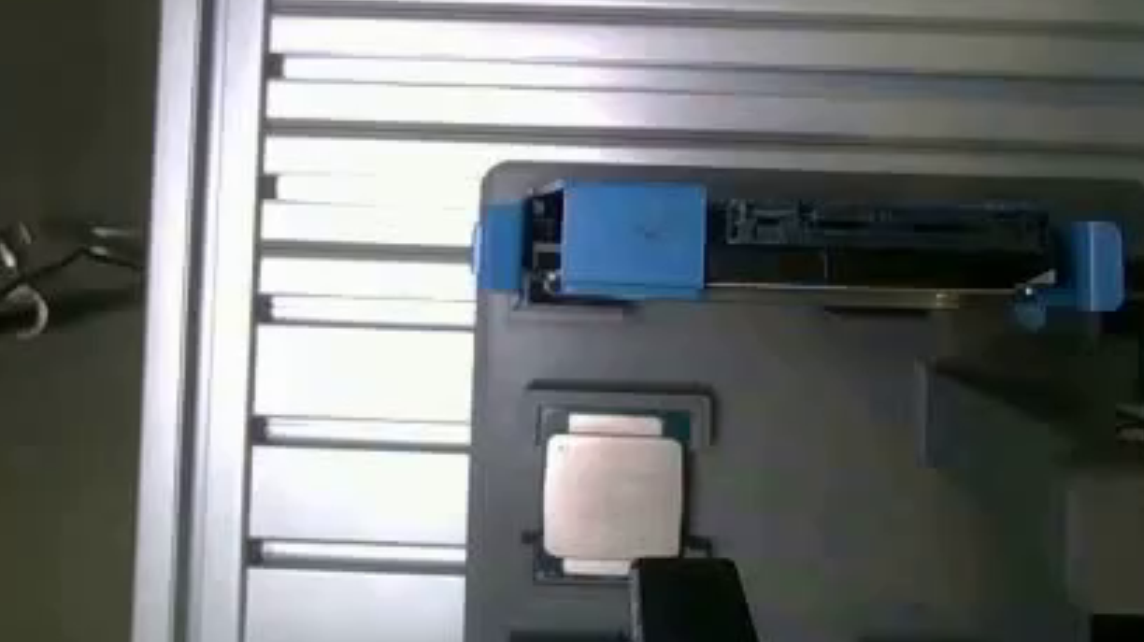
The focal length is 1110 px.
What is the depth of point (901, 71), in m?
0.357
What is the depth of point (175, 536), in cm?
35.5
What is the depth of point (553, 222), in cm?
20.2
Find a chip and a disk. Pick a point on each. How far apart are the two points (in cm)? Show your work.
Chip: at (615, 497), depth: about 33.1 cm
Disk: at (825, 245), depth: about 20.4 cm
Gap across the image: about 9.2 cm
Depth gap = 33.1 - 20.4 = 12.7 cm
Total distance = sqrt(gap across the image^2 + depth gap^2) = sqrt(9.2^2 + 12.7^2) = 15.7 cm
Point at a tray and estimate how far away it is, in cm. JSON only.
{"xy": [884, 435], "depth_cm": 34.2}
